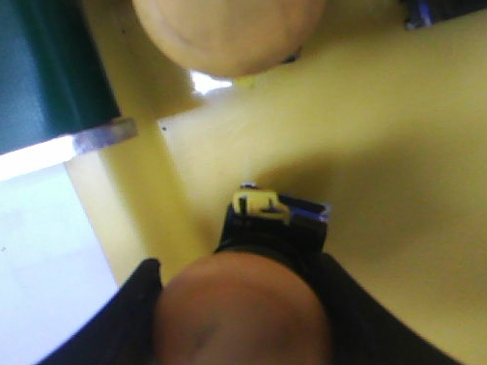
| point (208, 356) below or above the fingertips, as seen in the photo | Below. |
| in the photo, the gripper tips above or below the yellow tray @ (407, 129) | Below. |
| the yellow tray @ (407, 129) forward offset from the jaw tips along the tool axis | 7 cm. |
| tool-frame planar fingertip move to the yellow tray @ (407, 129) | 6 cm to the right and 2 cm up. |
